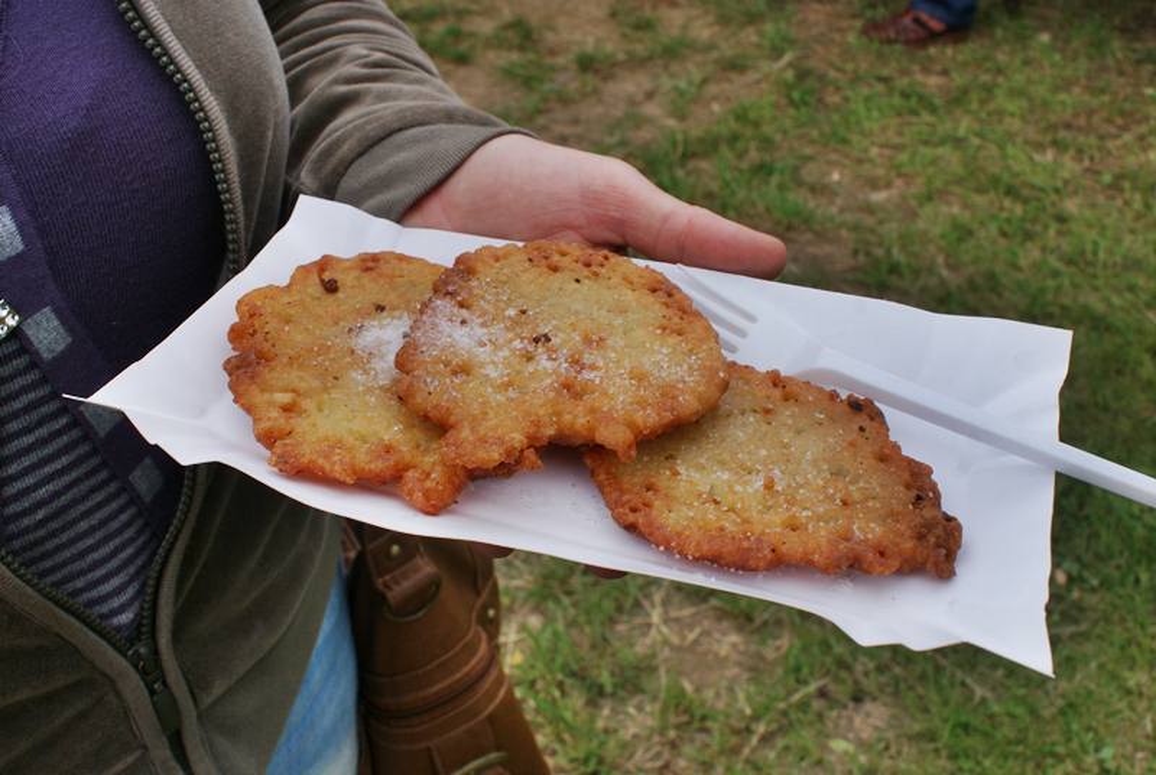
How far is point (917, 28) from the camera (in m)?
3.255
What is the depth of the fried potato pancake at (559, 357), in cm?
39.5
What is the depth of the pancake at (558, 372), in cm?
39.5
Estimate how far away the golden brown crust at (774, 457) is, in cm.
37.0
